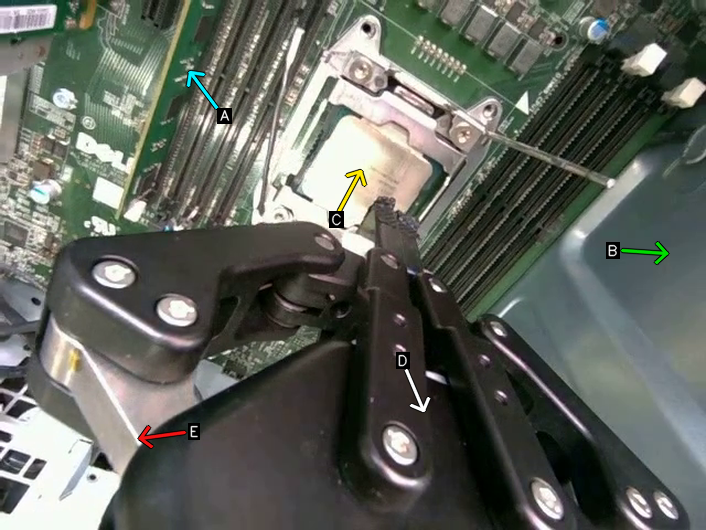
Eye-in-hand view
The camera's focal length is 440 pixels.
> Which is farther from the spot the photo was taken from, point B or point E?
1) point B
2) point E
1
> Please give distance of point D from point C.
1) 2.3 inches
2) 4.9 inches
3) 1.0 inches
2
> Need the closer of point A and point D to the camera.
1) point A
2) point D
2
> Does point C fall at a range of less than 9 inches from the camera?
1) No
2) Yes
2
